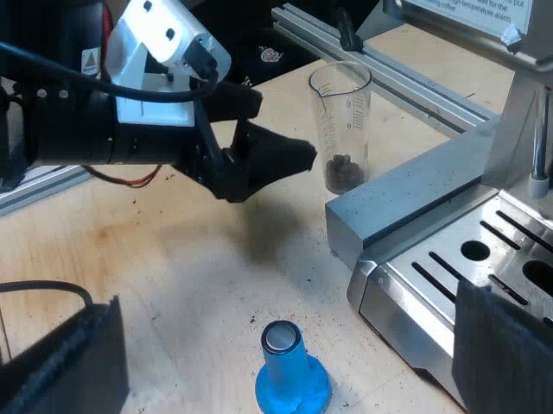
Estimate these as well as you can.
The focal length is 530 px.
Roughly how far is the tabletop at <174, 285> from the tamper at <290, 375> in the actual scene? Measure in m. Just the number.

0.160

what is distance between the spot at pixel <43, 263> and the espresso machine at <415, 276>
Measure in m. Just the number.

0.331

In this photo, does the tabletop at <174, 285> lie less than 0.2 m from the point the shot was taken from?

nope

